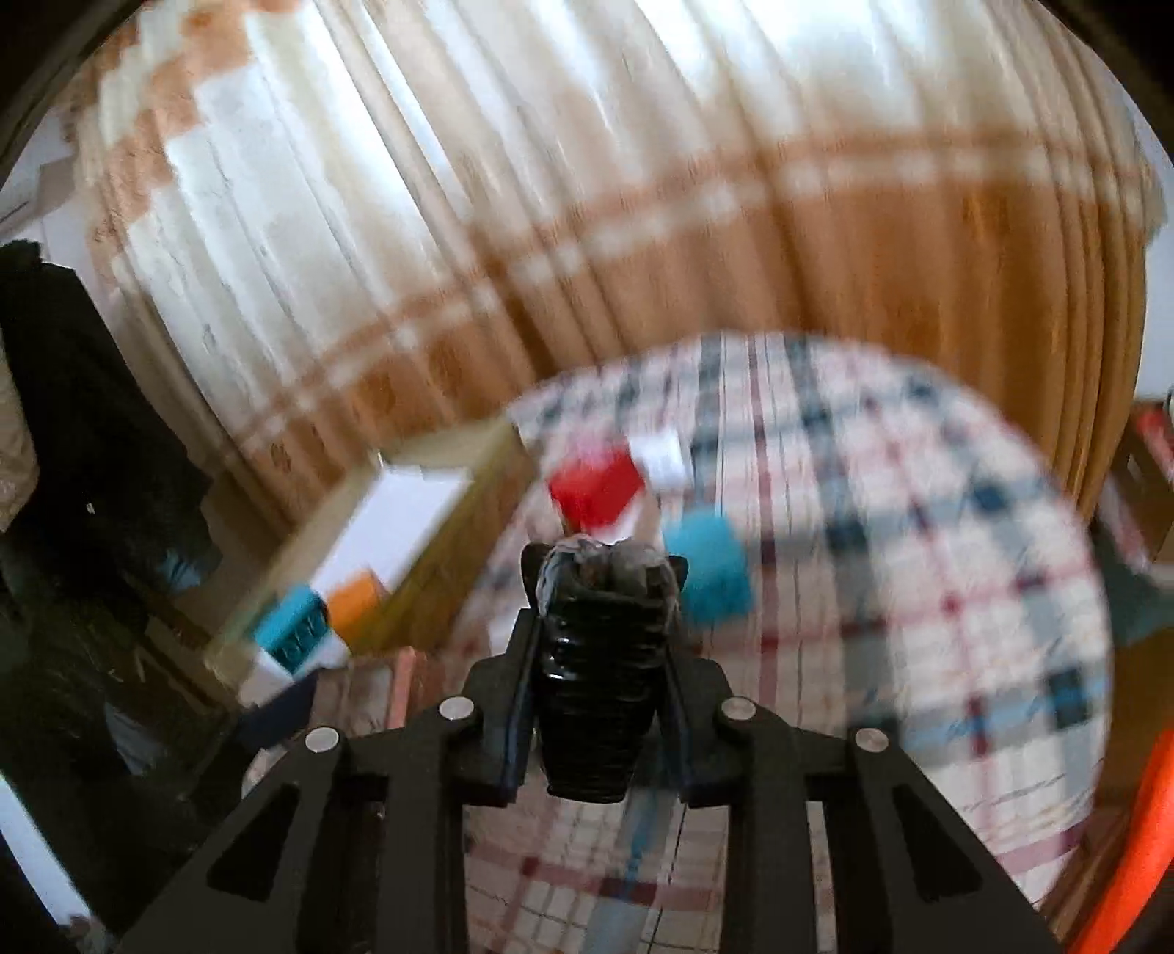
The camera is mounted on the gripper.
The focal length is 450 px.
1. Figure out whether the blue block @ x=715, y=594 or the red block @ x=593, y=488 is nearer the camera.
The blue block.
